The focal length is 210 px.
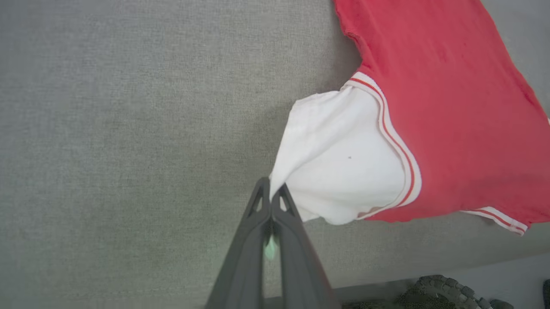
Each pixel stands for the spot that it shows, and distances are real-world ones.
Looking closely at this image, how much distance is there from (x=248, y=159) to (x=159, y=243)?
0.342ft

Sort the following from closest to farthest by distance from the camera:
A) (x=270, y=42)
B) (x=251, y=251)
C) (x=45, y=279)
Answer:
(x=251, y=251), (x=45, y=279), (x=270, y=42)

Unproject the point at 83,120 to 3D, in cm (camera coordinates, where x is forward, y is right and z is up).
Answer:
(17.4, -16.5, 3.7)

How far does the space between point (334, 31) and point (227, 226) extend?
0.25m

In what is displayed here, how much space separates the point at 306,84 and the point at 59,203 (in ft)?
0.80

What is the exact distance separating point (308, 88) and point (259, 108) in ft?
0.19

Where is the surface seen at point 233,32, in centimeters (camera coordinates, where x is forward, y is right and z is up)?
(21.6, -4.4, 13.7)

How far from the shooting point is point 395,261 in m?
0.22

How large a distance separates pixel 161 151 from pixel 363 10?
0.898 ft

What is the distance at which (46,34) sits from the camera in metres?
0.18

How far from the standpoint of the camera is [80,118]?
174 millimetres

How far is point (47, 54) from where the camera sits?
0.18 metres

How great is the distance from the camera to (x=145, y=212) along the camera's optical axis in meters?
0.17

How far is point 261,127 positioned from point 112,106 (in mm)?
133

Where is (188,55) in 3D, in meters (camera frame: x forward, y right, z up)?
(0.202, -0.084, 0.106)

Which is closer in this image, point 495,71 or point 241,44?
point 241,44

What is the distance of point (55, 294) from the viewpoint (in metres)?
0.15

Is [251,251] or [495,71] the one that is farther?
[495,71]

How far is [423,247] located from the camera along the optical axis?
0.23 m

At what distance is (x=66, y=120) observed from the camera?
0.563 feet

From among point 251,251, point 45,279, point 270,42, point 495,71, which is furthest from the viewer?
point 495,71

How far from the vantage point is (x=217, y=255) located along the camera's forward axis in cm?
18.3

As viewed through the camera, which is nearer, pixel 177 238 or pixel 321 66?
pixel 177 238
